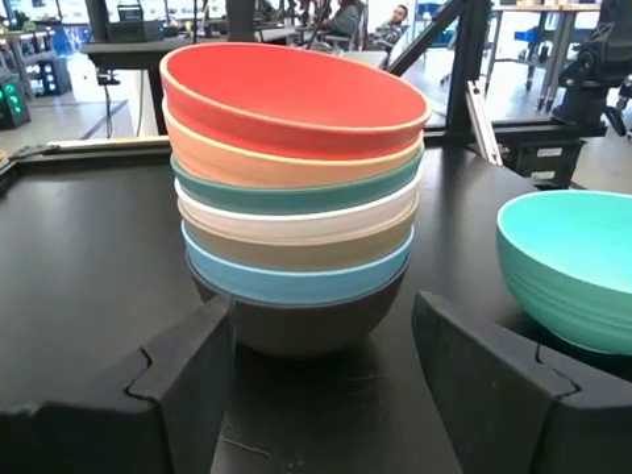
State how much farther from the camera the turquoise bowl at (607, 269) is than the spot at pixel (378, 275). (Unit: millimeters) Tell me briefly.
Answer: The turquoise bowl at (607, 269) sits 116mm further back.
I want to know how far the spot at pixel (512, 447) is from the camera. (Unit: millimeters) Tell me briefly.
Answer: Approximately 70mm.
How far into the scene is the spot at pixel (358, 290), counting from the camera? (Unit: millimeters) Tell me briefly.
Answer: Estimated at 228mm.
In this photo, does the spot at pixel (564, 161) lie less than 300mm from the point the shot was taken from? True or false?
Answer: false
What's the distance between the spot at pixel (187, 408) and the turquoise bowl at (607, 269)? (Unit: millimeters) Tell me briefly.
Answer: It's about 374mm.
